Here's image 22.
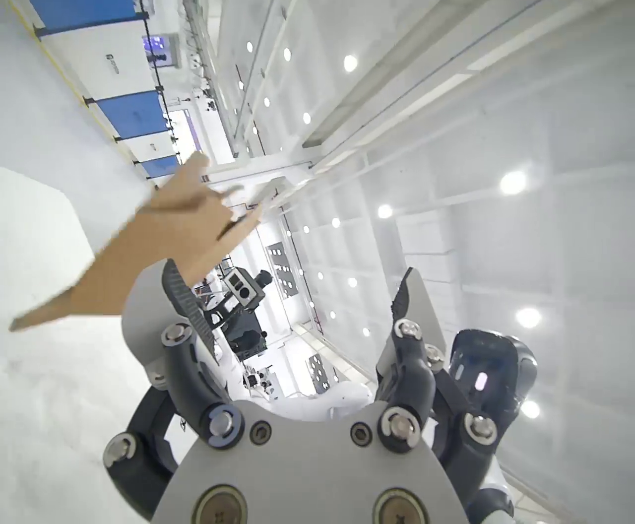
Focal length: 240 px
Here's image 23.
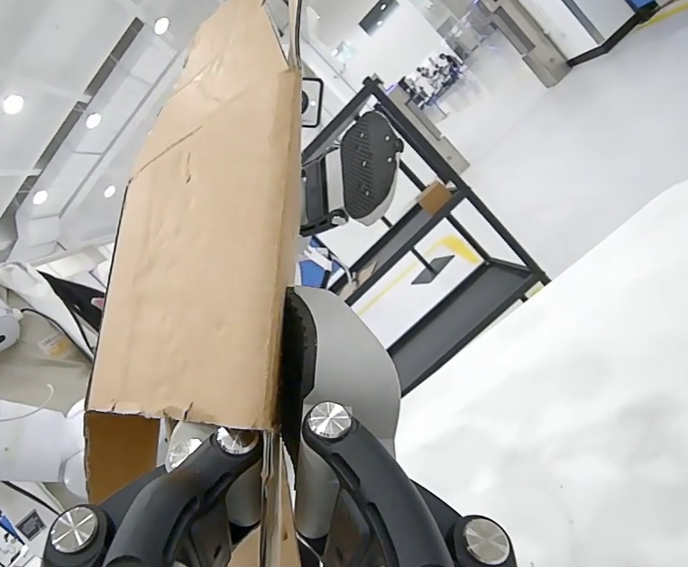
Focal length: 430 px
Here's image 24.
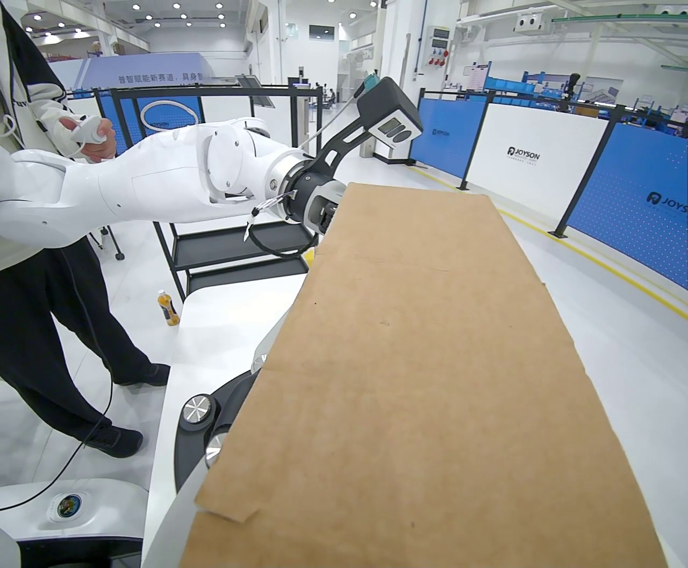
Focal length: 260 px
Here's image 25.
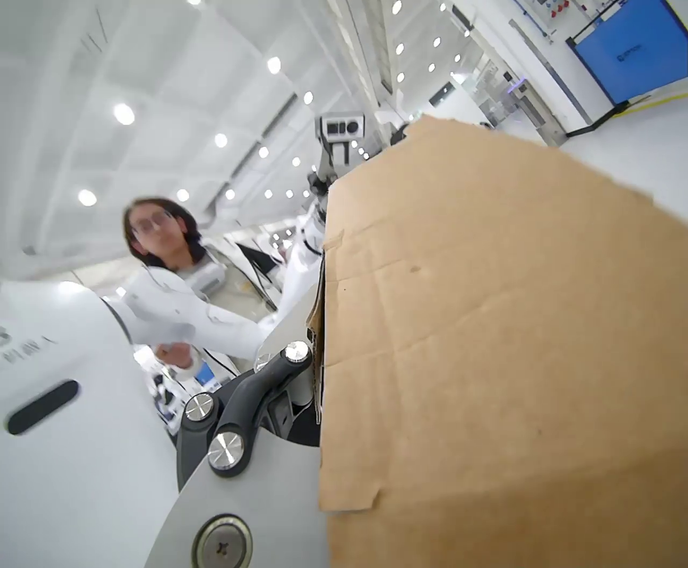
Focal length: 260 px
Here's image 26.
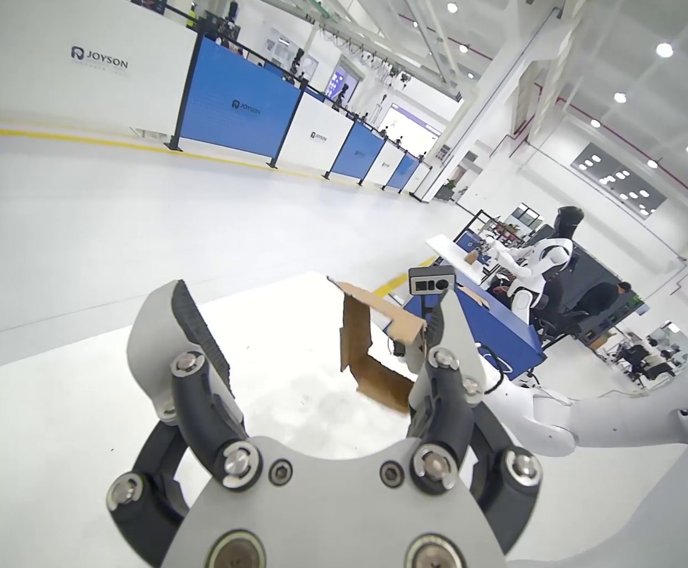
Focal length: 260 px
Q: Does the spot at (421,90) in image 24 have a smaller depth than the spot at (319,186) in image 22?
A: yep
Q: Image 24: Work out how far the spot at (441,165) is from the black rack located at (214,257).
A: about 3.63 metres
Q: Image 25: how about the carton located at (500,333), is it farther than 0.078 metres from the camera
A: nope
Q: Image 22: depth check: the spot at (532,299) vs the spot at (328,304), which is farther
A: the spot at (328,304)
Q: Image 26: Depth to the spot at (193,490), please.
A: about 0.34 metres
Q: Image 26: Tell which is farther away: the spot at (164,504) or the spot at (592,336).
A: the spot at (592,336)
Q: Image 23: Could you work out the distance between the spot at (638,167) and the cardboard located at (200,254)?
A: about 2.54 metres
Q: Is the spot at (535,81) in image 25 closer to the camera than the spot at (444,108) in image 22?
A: yep
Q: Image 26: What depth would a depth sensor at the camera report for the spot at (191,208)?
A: about 2.02 metres
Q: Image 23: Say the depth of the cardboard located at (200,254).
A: about 0.11 metres
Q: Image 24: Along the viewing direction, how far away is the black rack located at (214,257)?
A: about 1.21 metres
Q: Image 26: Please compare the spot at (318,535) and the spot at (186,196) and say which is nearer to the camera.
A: the spot at (318,535)
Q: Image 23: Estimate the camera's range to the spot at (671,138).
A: about 2.14 metres
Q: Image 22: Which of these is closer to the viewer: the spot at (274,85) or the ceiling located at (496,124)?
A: the ceiling located at (496,124)
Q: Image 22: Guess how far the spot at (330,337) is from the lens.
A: about 8.17 metres
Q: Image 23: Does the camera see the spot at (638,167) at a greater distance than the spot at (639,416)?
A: yep
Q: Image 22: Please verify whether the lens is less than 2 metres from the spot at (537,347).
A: nope
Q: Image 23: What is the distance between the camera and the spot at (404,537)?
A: about 0.07 metres
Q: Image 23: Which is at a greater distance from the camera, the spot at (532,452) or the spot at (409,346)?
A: the spot at (409,346)
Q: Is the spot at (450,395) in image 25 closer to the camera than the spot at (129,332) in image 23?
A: yep
